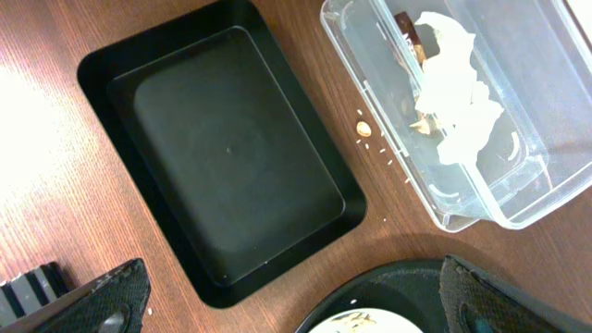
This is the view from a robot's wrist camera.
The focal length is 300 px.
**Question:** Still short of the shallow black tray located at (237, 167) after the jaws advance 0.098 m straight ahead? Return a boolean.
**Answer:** True

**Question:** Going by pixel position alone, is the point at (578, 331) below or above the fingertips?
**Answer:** Below

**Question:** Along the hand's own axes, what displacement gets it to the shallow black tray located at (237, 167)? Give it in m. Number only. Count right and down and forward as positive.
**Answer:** [-0.065, 0.074, 0.225]

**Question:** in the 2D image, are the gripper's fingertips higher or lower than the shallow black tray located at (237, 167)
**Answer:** Lower

